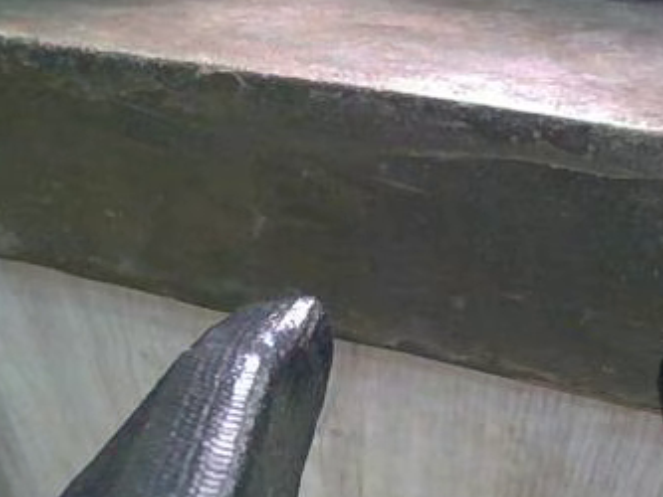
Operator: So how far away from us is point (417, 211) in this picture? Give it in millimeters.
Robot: Around 197 mm.
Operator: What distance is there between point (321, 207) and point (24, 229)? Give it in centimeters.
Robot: Around 10.8 cm.
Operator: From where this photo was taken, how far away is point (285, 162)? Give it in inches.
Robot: Around 8.1 in.
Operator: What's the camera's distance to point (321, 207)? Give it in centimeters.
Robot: Around 20.9 cm.
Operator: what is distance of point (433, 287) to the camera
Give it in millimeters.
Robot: Around 207 mm.
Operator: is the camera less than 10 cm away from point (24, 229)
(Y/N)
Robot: N.
